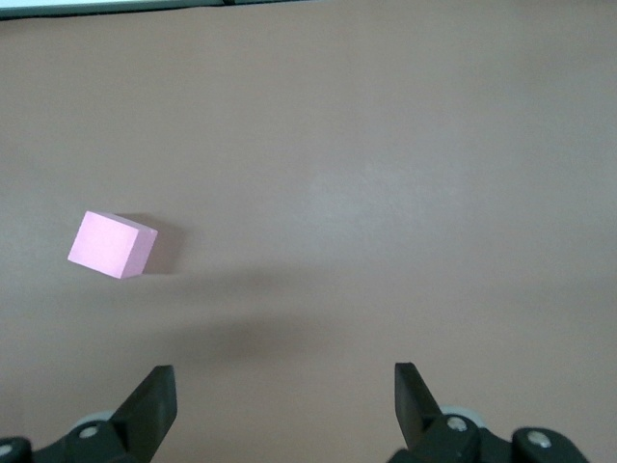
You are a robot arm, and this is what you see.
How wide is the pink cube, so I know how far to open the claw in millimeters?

roughly 84 mm

